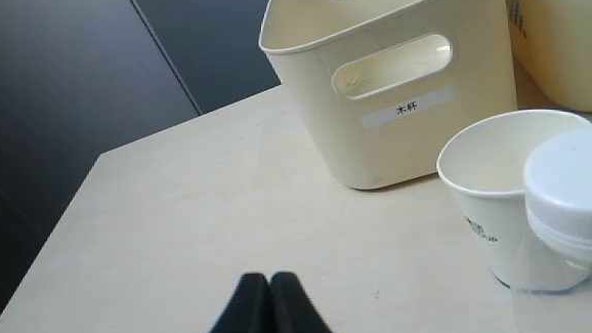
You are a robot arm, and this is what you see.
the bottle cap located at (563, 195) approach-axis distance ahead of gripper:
63mm
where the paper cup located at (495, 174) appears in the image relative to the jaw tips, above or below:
above
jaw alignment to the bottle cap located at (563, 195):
103mm right / 4mm up
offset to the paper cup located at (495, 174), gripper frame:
141mm right / 36mm down / 192mm forward
